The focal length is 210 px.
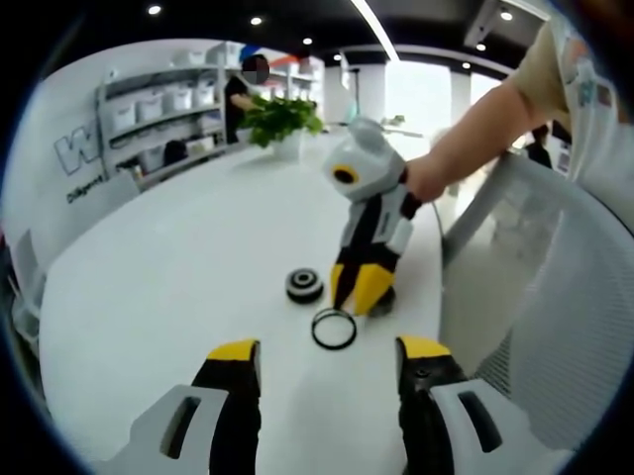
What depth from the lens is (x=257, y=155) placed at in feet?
3.31

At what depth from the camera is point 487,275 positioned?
49.14 inches

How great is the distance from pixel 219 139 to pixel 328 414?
3.08 meters

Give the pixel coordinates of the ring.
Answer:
[335,330]

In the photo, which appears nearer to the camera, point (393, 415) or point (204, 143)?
point (393, 415)

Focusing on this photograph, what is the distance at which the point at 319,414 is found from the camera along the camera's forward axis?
0.424ft

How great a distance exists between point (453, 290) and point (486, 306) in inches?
11.08

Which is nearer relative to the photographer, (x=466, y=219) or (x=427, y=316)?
(x=427, y=316)

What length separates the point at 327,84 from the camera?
4090 millimetres

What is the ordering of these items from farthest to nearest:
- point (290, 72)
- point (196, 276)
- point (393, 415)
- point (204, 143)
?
point (290, 72)
point (204, 143)
point (196, 276)
point (393, 415)

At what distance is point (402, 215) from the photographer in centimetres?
19.0

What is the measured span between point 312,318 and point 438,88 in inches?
220.12

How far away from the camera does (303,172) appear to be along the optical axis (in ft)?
2.15

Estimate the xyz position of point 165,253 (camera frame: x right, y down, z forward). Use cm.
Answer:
(-29.8, 1.9, 31.6)

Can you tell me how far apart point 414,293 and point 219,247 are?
0.30 metres

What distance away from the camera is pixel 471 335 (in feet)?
2.96

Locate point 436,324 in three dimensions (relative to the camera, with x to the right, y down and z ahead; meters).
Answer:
(0.121, 0.087, 0.193)

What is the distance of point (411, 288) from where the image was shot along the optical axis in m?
0.24
